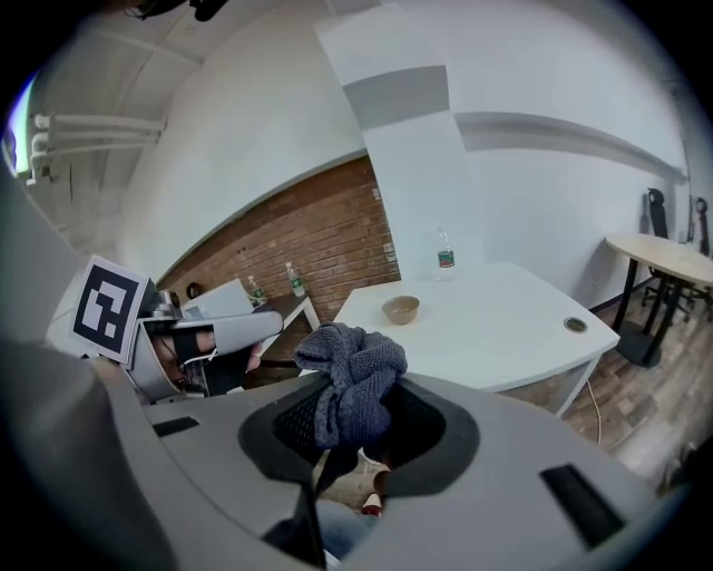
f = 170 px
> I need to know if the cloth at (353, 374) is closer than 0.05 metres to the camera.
No.
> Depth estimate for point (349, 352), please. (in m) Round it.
Approx. 0.09 metres.
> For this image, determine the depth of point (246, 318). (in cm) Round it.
Approx. 14 centimetres.
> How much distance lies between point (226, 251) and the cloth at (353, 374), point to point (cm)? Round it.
Approx. 140 centimetres.
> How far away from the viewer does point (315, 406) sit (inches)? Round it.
Approx. 3 inches.
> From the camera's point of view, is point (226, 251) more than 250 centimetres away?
No.
